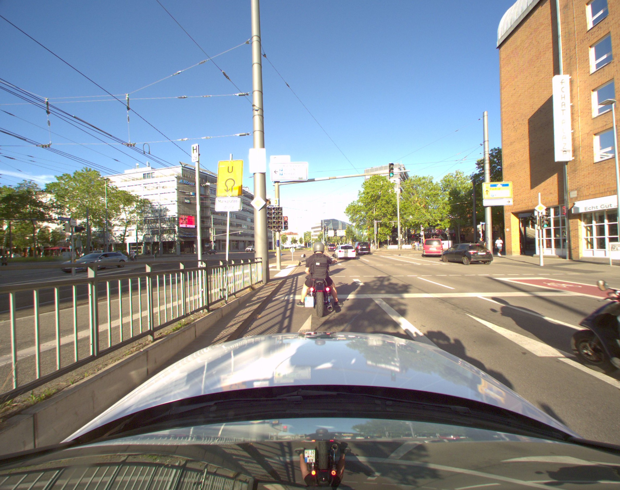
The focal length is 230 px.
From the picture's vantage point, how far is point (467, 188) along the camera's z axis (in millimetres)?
59387

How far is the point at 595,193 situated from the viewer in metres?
14.5

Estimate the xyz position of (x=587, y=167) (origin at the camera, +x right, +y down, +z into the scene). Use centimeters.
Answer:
(1746, -480, 1486)

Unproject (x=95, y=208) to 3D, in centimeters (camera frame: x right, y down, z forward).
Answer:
(-4669, -741, 4951)

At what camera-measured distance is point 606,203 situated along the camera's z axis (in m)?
13.6

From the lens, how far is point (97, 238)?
6878cm

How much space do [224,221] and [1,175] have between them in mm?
61589

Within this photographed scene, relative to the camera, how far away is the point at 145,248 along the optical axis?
6799cm

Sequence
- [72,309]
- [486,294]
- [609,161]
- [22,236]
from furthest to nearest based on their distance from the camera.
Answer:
[22,236] → [609,161] → [486,294] → [72,309]

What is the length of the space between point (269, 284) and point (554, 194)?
2179cm

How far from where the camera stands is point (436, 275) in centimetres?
1086

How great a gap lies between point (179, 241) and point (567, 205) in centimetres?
7393

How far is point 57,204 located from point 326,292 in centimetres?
6016

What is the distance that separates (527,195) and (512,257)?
536cm

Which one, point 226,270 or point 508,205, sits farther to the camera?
point 508,205

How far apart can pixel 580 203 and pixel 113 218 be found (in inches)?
2750

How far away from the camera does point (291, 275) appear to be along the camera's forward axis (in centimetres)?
1164

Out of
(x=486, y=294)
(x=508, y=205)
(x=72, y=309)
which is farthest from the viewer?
(x=508, y=205)

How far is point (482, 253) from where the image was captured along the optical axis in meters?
15.6

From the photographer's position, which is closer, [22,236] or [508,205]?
[508,205]

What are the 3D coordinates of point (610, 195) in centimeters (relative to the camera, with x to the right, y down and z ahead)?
(1751, -281, 1373)

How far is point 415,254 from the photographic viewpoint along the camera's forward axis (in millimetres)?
28372

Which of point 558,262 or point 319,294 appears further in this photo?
point 558,262
